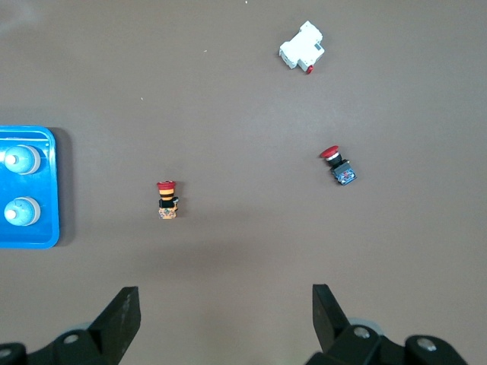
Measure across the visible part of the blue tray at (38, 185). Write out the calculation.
Actual size ≈ 26.3 cm
Edges: (29, 125), (29, 248)
Apparent size = 248 − 125 = 123 px
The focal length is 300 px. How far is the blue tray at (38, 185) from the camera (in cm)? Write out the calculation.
Distance = focal length × actual size ÷ apparent size = 300 × 26.3 ÷ 123 = 64.1 cm
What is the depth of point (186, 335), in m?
0.666
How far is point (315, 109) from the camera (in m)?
0.606
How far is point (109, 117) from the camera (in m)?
0.630
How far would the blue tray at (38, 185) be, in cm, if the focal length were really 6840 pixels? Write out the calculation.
Distance = focal length × actual size ÷ apparent size = 6840 × 26.3 ÷ 123 = 1462.5 cm
